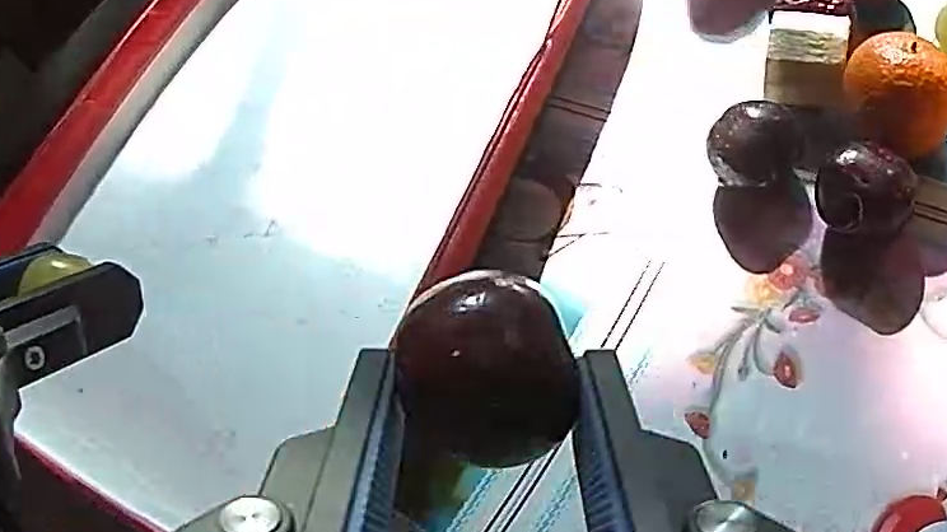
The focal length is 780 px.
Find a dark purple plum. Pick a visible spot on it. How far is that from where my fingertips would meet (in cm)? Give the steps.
Where the fingertips would meet: pixel (487, 394), depth ≈ 12.9 cm
Dark purple plum: pixel (486, 364), depth ≈ 11.0 cm
Ahead = object depth - fingertip depth = 11.0 - 12.9 = -1.9 cm
Right of the fingertips ≈ 0.0 cm
Down from the fingertips ≈ -1.0 cm
Distance = √(ahead² + right² + down²) = √((-1.9)² + 0.0² + (-1.0)²) = 2.1 cm
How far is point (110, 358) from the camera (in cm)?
24.6
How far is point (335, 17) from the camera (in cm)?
32.8
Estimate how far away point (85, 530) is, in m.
0.207
